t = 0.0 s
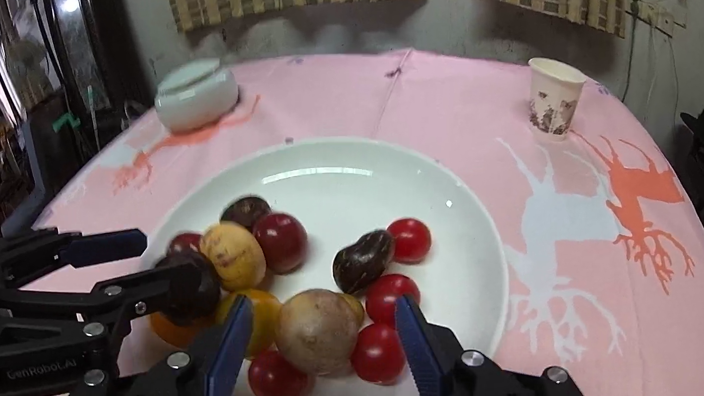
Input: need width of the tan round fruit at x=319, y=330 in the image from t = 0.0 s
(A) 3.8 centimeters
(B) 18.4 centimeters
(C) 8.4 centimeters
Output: (A) 3.8 centimeters
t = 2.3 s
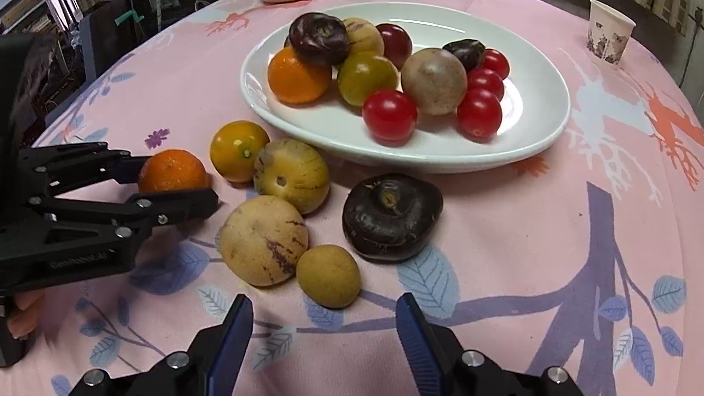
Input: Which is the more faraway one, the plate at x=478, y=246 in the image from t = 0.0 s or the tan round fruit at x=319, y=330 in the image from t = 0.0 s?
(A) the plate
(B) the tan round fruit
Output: (A) the plate
